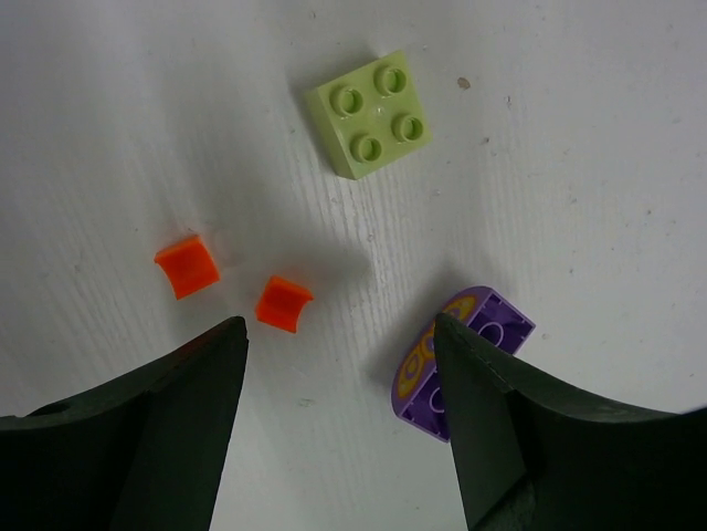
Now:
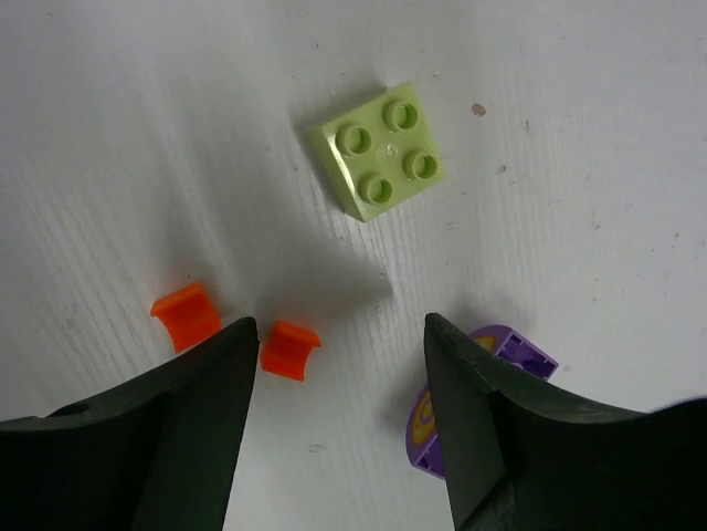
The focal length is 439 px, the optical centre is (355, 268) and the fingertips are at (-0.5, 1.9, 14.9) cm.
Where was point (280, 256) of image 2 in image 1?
[275, 213]
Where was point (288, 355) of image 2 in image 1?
[282, 308]
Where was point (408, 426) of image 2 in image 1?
[393, 382]
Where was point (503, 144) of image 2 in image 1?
[486, 117]
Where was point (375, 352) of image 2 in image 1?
[364, 311]
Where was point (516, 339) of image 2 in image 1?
[495, 298]
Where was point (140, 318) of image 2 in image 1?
[143, 265]
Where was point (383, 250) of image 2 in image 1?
[373, 212]
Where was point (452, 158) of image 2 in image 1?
[438, 128]
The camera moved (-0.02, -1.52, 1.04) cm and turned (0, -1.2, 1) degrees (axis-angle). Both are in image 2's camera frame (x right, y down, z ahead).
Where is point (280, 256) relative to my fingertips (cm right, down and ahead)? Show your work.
Same point in image 1: (275, 213)
Lens distortion: small
Without the rotation = (275, 213) rotated by (0, 1.2, -1) degrees = (284, 215)
Parallax in y = 215 - 256 = -41 px
Pixels from centre = 215 - 268 = -53 px
Depth = (focal length * move down - pixels from centre * move ahead) / parallax = (439 * (-1.52) - (-53) * 1.04) / (-41) = (-667.28 - (-55.12)) / (-41) = -612.16 / (-41) = 14.9 cm
Right of the camera = (x - centre x) * depth / focal length = (280 - 355) * 14.9 / 439 = -2.5 cm
Down from the camera = (y - centre y) * depth / focal length = (256 - 268) * 14.9 / 439 = -0.4 cm
From the fingertips = (right, down, depth) - fingertips = (-2.5, -0.4, 14.9) - (-0.5, 1.9, 14.9) = (-2.0, -2.3, 0.0) cm
Would closing now pinch that exact spot? no
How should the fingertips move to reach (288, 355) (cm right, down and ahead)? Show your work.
Same point in image 1: (282, 308)
Lens distortion: small
Without the rotation = (282, 308) rotated by (0, 1.2, -1) degrees = (292, 309)
Parallax in y = 309 - 355 = -46 px
Pixels from centre = 309 - 268 = 41 px
Depth = (focal length * move down - pixels from centre * move ahead) / parallax = (439 * (-1.52) - 41 * 1.04) / (-46) = (-667.28 - 42.64) / (-46) = -709.92 / (-46) = 15.4 cm
Right of the camera = (x - centre x) * depth / focal length = (288 - 355) * 15.4 / 439 = -2.4 cm
Down from the camera = (y - centre y) * depth / focal length = (355 - 268) * 15.4 / 439 = 3.1 cm
From the fingertips = (right, down, depth) - fingertips = (-2.4, 3.1, 15.4) - (-0.5, 1.9, 14.9) = (-1.9, 1.2, 0.5) cm
Would closing now pinch that exact spot? maybe
